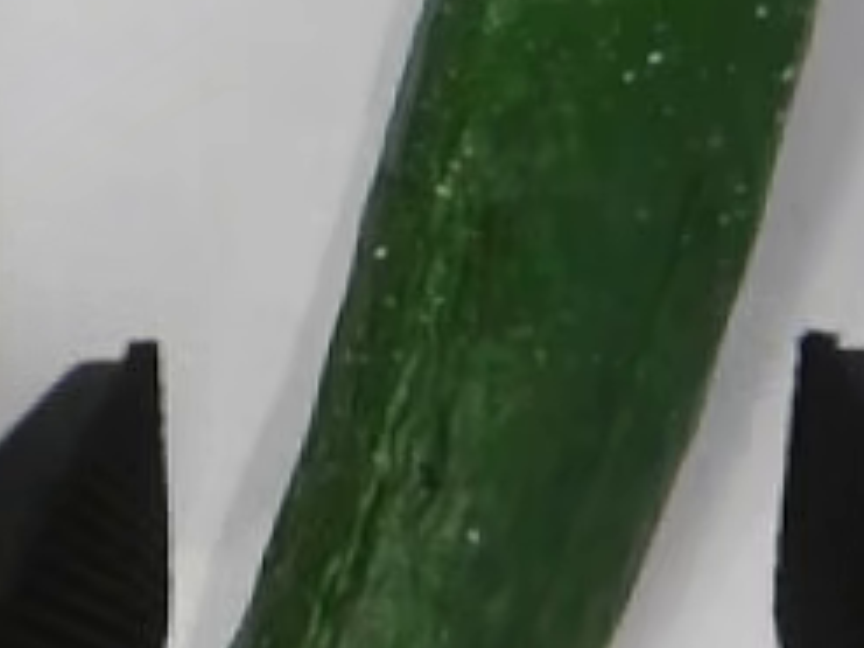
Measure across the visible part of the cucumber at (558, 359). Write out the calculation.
Physical size ≈ 3.8 cm
Endpoints: (348, 291), (701, 405)
Size in pixels = √((701 - 348)² + (405 - 291)²) = 371 px
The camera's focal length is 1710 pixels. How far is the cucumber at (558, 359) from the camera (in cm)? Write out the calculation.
Distance from the camera = focal length · physical size / size in pixels = 1710 · 3.8 / 371 = 17.5 cm
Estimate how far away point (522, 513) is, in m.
0.170
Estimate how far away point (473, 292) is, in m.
0.168
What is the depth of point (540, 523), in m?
0.171
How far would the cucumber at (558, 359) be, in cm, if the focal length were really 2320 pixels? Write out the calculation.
Distance from the camera = focal length · physical size / size in pixels = 2320 · 3.8 / 371 = 23.8 cm
